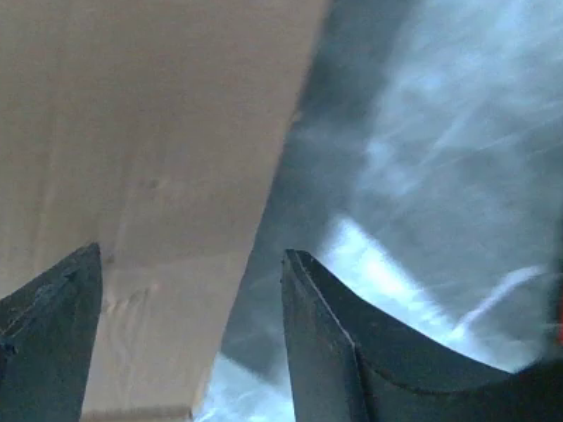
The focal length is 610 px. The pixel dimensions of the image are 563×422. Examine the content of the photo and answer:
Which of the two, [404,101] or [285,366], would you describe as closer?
[404,101]

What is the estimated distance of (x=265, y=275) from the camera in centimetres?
20.0

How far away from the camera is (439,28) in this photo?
154mm

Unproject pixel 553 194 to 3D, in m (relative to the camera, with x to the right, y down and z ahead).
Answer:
(0.061, -0.004, 0.146)

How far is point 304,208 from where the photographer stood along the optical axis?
0.187m

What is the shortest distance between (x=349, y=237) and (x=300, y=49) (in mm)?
55

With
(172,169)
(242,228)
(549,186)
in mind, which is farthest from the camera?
(242,228)

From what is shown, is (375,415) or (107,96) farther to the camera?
(107,96)

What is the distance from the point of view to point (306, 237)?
18.8 centimetres

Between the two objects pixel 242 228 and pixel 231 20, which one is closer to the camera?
pixel 231 20

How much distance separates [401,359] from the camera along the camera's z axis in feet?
0.268

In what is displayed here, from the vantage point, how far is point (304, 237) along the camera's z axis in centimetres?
18.8

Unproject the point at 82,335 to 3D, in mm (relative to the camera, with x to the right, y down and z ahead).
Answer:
(-43, 27, 129)

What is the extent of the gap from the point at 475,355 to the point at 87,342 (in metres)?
0.097

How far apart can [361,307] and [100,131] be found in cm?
8.5

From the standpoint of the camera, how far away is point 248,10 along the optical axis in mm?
153

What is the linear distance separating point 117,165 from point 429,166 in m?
0.082

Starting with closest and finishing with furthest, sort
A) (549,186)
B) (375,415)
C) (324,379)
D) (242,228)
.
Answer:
(375,415) < (324,379) < (549,186) < (242,228)

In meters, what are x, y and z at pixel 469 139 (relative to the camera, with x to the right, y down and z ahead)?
(0.045, -0.018, 0.154)

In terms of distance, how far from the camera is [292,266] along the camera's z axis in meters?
0.131

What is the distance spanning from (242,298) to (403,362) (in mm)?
131

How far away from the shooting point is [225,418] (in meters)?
0.223

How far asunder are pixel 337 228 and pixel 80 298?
0.081 m
